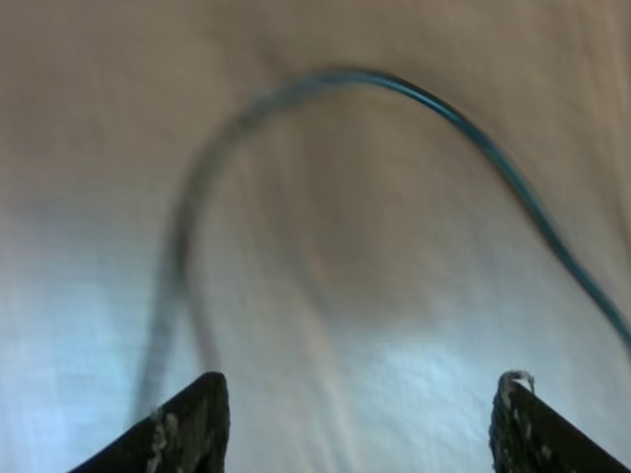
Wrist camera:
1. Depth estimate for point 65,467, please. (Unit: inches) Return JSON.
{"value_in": 8.8}
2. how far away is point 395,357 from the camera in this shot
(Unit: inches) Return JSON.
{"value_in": 8.2}
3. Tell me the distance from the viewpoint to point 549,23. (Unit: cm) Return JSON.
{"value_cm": 19.8}
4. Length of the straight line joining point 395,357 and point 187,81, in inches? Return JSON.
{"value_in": 5.8}
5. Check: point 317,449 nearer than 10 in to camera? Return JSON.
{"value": true}
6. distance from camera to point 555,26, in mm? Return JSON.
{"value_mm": 198}
